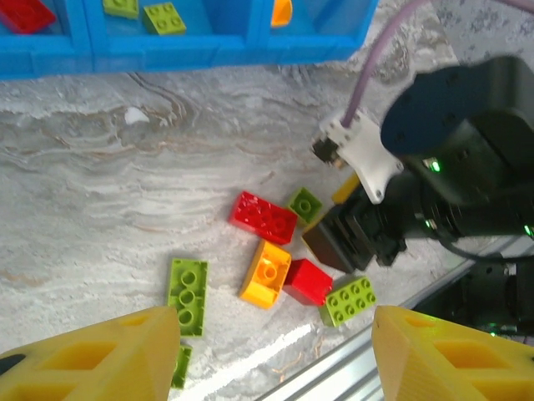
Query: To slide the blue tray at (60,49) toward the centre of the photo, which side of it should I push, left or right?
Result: left
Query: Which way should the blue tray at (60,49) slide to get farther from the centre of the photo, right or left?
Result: left
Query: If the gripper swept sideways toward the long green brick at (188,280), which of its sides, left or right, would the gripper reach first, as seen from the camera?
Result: right
